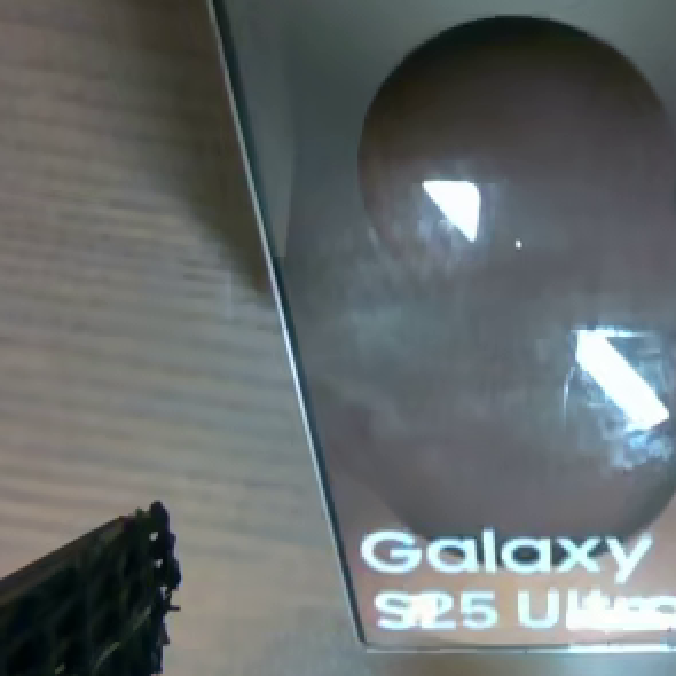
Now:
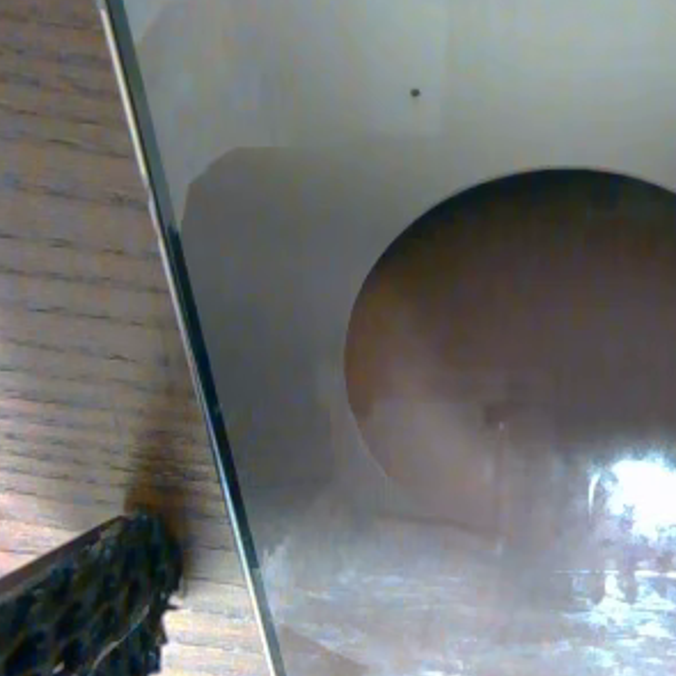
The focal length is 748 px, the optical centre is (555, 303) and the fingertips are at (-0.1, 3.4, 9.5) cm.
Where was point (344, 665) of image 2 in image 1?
[359, 412]
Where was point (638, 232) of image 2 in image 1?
[562, 62]
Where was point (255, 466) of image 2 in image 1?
[291, 246]
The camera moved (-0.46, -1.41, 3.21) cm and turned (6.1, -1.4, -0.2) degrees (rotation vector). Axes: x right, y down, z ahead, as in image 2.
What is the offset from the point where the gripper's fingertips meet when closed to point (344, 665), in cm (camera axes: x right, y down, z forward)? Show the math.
Match in image 1: (359, 412)
Lens distortion: small
With the camera's turn undone = (359, 412) rotated by (-6.1, 1.4, 0.2) degrees = (374, 493)
Disparity in y = 493 - 665 = -172 px
Pixels from centre = 493 - 303 = 190 px
Depth = (focal length * move down - pixels from centre * move ahead) / disparity = (748 * (-1.41) - 190 * 3.21) / (-172) = (-1054.68 - 609.9) / (-172) = -1664.58 / (-172) = 9.7 cm
Right of the camera = (x - centre x) * depth / focal length = (344 - 555) * 9.7 / 748 = -2.7 cm
Down from the camera = (y - centre y) * depth / focal length = (665 - 303) * 9.7 / 748 = 4.7 cm
From the fingertips = (right, down, depth) - fingertips = (-2.7, 4.7, 9.7) - (-0.1, 3.4, 9.5) = (-2.6, 1.3, 0.2) cm
Would closing now pinch that exact spot? maybe
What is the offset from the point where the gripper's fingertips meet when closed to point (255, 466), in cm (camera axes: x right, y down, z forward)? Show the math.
Match in image 1: (291, 246)
Lens distortion: small
With the camera's turn undone = (291, 246) rotated by (-6.1, 1.4, 0.2) degrees = (312, 325)
Disparity in y = 325 - 466 = -141 px
Pixels from centre = 325 - 303 = 22 px
Depth = (focal length * move down - pixels from centre * move ahead) / disparity = (748 * (-1.41) - 22 * 3.21) / (-141) = (-1054.68 - 70.62) / (-141) = -1125.3 / (-141) = 8.0 cm
Right of the camera = (x - centre x) * depth / focal length = (255 - 555) * 8.0 / 748 = -3.2 cm
Down from the camera = (y - centre y) * depth / focal length = (466 - 303) * 8.0 / 748 = 1.7 cm
From the fingertips = (right, down, depth) - fingertips = (-3.2, 1.7, 8.0) - (-0.1, 3.4, 9.5) = (-3.1, -1.7, -1.5) cm
Would closing now pinch that exact spot? no
